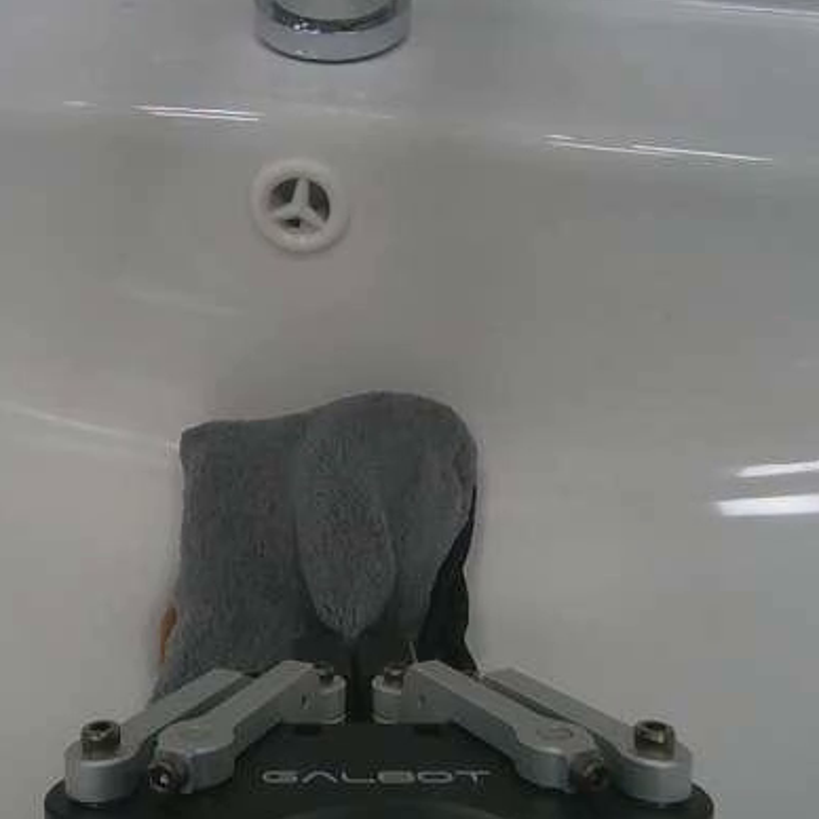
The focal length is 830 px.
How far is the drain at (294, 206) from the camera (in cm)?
24.5
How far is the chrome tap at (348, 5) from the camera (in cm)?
25.3
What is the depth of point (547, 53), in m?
0.251
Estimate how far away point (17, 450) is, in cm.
28.2
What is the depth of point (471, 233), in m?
0.238
